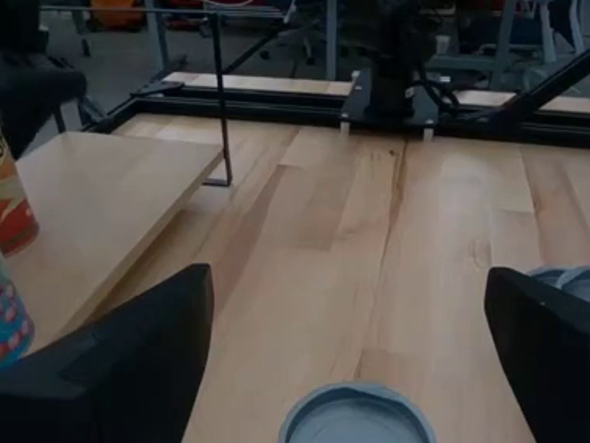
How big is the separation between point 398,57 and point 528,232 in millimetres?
267

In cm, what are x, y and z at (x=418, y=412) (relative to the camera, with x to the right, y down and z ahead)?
(5.4, 8.3, 21.9)

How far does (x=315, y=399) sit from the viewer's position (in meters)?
0.23

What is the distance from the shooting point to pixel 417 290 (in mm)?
410

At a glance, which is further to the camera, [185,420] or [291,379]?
[291,379]

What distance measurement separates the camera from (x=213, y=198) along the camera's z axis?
53.9 cm

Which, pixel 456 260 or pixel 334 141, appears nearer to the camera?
pixel 456 260

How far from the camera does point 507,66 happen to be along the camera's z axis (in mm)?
2908

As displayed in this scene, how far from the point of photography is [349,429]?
22.0 cm

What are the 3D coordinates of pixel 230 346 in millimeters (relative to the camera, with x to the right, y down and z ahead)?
(-45, 89, 367)

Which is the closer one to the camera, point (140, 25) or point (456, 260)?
point (456, 260)

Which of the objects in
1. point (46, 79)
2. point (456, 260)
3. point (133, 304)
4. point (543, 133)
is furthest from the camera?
point (543, 133)

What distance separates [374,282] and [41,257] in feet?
0.85

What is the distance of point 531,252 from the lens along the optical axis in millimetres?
444

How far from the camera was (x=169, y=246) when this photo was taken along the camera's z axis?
47.1 cm

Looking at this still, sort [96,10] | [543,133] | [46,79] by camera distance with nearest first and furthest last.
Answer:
[46,79], [543,133], [96,10]

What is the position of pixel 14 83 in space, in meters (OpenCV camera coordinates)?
(-0.189, -0.093, 0.345)

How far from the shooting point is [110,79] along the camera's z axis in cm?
336.0

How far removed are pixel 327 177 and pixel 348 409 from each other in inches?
14.55

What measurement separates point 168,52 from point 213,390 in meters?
3.69

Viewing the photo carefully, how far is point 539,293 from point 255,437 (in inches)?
10.01

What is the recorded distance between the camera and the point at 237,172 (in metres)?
0.58

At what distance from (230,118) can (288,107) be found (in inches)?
3.31
